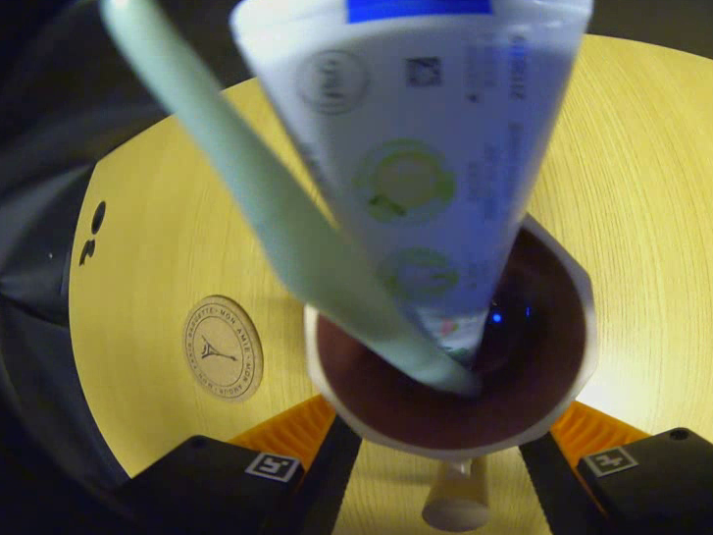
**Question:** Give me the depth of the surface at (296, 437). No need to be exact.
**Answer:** 10 centimetres

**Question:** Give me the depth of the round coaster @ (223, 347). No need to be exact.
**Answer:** 21 centimetres

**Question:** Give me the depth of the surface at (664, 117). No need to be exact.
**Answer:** 12 centimetres

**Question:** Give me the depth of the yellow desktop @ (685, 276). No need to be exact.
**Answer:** 11 centimetres

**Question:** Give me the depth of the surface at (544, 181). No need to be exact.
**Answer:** 15 centimetres

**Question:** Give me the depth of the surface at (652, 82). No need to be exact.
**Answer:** 12 centimetres

